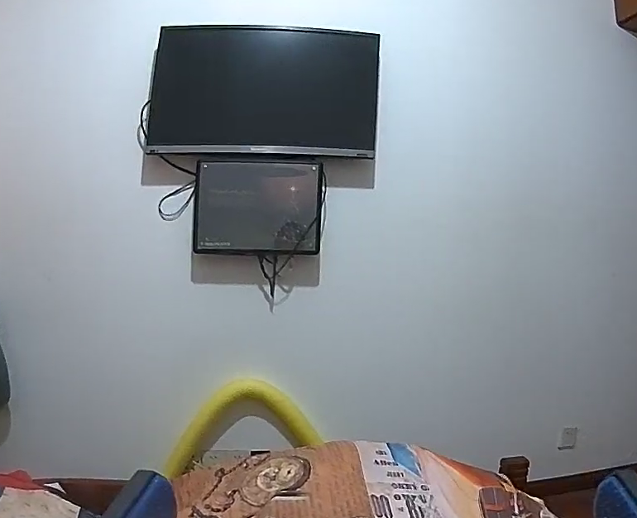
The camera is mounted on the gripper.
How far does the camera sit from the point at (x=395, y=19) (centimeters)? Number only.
167.3
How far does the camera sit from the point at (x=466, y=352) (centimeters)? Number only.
172.9
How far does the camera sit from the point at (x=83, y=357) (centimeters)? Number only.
156.3
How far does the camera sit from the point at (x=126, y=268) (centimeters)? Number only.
158.5
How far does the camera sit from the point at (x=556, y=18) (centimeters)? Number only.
174.8
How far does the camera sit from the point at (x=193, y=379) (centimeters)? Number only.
161.3
